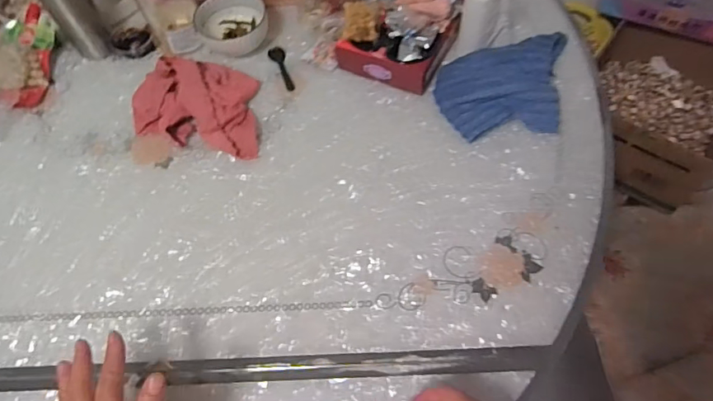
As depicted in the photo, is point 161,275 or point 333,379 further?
point 161,275

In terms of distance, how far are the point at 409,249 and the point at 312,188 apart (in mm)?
157

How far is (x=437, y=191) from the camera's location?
0.672 metres

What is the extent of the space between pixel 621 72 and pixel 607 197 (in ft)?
1.979

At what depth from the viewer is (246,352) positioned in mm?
592

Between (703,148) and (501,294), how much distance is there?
0.706 m

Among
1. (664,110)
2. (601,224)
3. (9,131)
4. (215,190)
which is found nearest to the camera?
(601,224)

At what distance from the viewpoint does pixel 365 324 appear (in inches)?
23.48

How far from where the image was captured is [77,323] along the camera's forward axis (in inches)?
24.30

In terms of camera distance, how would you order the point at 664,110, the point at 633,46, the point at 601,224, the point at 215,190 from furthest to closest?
the point at 633,46 > the point at 664,110 > the point at 215,190 > the point at 601,224

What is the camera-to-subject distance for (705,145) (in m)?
1.004

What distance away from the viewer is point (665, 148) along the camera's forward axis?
34.75 inches

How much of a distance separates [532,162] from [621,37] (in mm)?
676

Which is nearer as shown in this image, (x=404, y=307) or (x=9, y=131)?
(x=404, y=307)

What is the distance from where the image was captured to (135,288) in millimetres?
636

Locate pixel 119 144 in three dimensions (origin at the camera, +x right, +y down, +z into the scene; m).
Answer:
(-0.345, -0.082, 0.746)

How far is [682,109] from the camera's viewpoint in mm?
1012

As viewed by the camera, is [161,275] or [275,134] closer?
[161,275]

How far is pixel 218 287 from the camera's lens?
24.87 inches

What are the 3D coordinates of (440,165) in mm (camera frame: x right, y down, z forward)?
(116, -48, 688)

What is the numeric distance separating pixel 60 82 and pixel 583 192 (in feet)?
2.649

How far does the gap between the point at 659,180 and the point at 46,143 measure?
1.047m

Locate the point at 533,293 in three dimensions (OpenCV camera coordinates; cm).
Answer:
(21.2, 11.1, 60.0)
